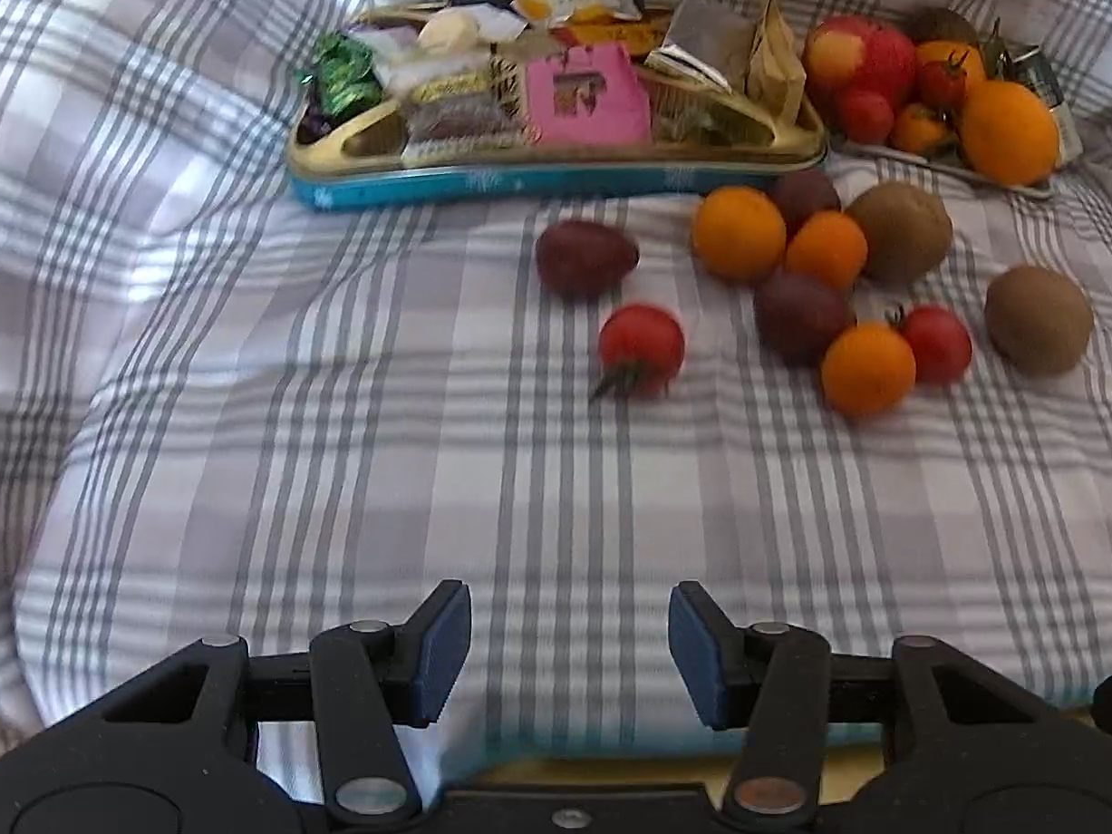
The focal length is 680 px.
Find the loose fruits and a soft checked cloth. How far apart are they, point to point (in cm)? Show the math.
Loose fruits: at (826, 293), depth ≈ 26.3 cm
Soft checked cloth: at (296, 483), depth ≈ 24.4 cm
Gap in the image plane ≈ 22.5 cm
Depth gap = 26.3 - 24.4 = 1.9 cm
Distance = √(gap in the image plane² + depth gap²) = √(22.5² + 1.9²) = 22.6 cm
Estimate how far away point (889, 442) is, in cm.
25.9
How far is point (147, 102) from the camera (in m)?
0.27
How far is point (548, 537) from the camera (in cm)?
23.6
